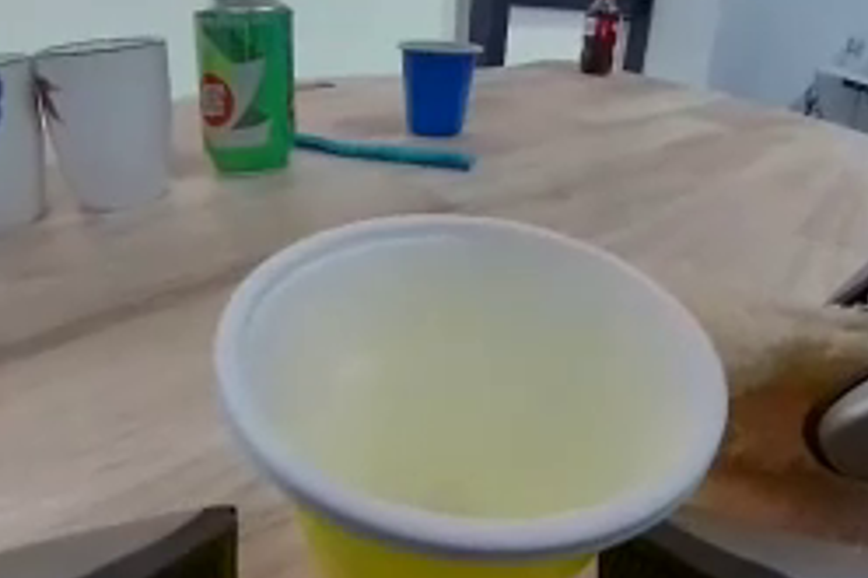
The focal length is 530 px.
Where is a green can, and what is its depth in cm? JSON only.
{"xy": [243, 36], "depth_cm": 29.8}
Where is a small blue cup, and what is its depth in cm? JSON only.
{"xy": [439, 68], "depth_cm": 41.7}
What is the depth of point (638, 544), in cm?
7.0
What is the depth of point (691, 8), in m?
1.673
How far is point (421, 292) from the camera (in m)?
0.086
